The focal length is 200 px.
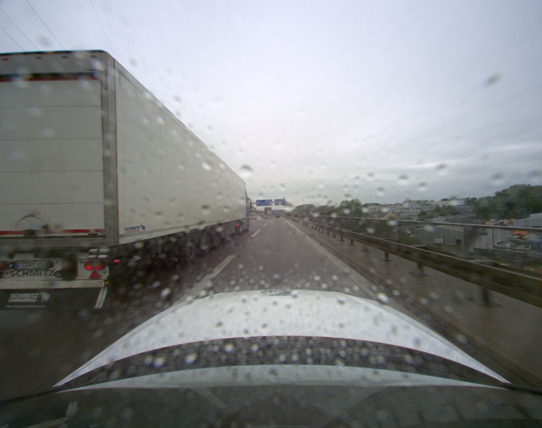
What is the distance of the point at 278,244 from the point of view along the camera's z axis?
9.31 metres

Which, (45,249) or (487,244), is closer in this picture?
(45,249)

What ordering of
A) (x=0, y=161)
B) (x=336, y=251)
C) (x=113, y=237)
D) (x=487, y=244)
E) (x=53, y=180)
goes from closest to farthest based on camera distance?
(x=0, y=161)
(x=53, y=180)
(x=113, y=237)
(x=487, y=244)
(x=336, y=251)

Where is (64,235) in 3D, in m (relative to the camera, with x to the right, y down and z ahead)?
(-2.43, 0.26, 2.35)

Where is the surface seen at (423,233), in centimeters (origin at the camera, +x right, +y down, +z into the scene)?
(397, 54, 540)

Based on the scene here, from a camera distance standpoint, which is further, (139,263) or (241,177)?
(241,177)

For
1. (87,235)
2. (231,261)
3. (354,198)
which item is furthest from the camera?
(354,198)

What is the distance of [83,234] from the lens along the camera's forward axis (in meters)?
2.60

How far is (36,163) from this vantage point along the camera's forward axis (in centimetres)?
210

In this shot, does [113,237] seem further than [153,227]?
No

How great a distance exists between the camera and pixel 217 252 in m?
7.68

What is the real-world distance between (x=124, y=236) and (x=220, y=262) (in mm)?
3132

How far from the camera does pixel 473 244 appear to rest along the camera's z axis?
161 inches

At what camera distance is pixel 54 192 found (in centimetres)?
216

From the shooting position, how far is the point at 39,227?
7.07 ft

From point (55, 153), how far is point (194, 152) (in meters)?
4.13

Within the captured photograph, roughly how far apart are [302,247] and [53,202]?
7233 millimetres

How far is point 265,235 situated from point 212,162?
6594 millimetres

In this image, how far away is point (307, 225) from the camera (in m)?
19.5

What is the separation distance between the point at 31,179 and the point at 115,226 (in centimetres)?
105

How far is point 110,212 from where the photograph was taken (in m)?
2.88

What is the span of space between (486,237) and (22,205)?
6722 millimetres

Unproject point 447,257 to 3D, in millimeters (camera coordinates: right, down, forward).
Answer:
(2712, 692, 3185)
